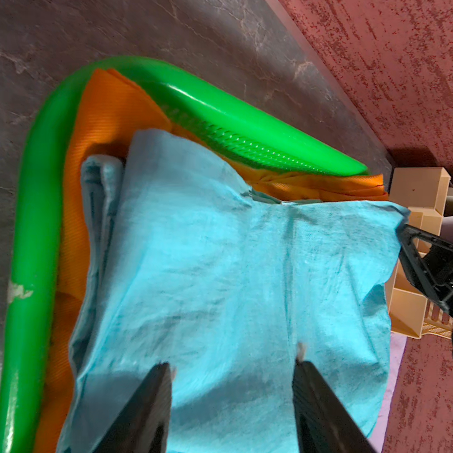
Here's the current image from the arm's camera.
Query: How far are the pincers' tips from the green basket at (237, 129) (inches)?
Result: Roughly 6.1 in.
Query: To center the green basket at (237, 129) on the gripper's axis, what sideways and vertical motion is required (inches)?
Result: You'd move 0.1 in right and 1.9 in up.
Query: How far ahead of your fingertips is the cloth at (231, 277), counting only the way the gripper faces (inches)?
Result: It's 2.8 in.
